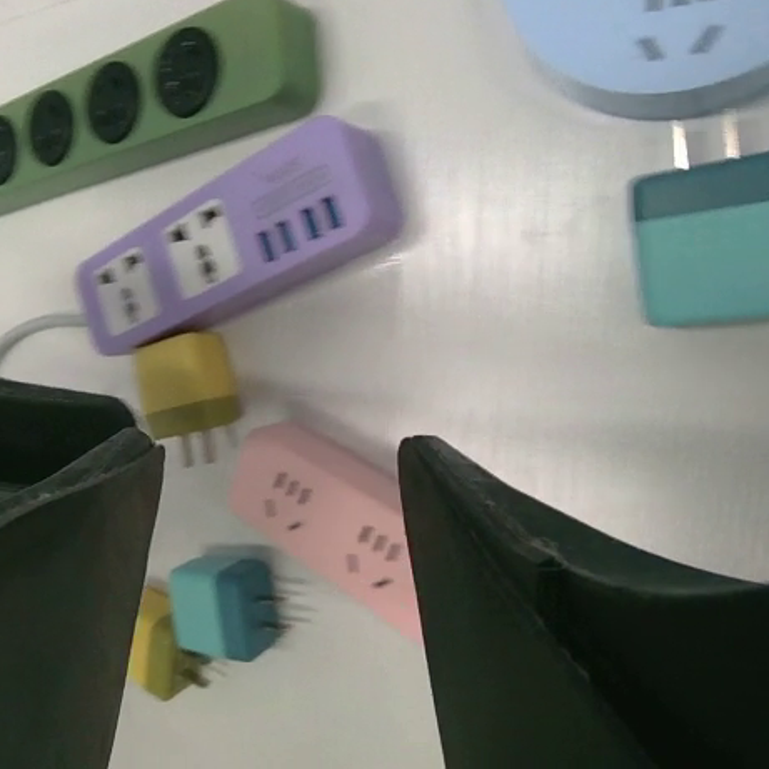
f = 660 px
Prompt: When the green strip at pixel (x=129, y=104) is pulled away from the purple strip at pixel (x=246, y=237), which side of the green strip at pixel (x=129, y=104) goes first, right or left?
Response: Left.

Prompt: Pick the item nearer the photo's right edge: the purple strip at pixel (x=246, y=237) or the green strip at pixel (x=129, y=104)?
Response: The purple strip.

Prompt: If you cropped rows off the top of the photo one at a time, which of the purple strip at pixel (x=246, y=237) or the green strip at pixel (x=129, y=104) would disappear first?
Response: The green strip.

